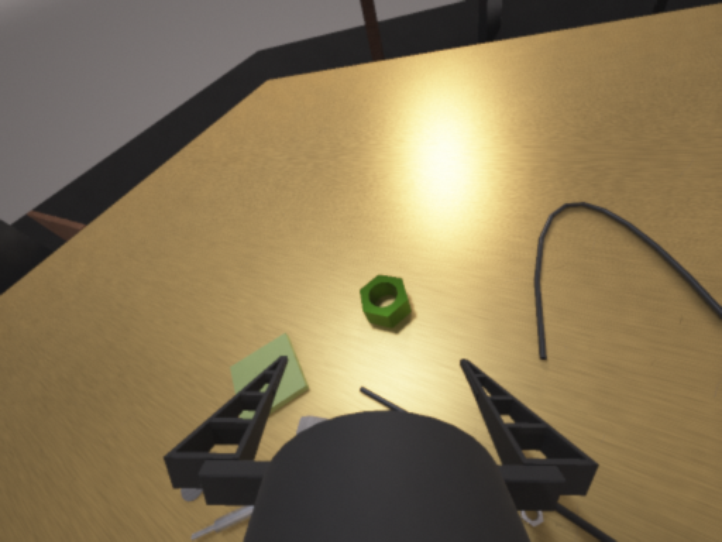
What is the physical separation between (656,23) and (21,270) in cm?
244.0

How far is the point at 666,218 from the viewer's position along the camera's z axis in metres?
0.237

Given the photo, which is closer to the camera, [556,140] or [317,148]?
[556,140]

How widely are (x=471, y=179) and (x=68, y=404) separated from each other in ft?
1.587

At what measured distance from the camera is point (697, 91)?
12.52 inches

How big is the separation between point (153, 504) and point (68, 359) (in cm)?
23.3

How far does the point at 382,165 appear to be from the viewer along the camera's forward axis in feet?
1.311

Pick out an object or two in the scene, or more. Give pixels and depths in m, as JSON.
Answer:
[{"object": "nut", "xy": [380, 291], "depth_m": 0.260}, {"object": "tile", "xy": [260, 360], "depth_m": 0.252}, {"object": "plug", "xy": [226, 521], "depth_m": 0.185}]

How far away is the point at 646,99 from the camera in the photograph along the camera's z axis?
33.3 centimetres

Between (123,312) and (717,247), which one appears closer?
(717,247)

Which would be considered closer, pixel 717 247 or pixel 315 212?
pixel 717 247

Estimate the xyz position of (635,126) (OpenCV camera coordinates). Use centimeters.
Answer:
(29.3, -15.5, 31.1)

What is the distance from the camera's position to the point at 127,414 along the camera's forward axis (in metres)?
0.265

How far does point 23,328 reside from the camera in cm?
40.0

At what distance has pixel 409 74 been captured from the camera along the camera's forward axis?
57.3 centimetres

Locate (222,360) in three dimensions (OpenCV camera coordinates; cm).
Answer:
(-13.0, 8.4, 27.3)

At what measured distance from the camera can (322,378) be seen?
0.234 m

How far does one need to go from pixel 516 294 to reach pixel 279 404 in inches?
8.10
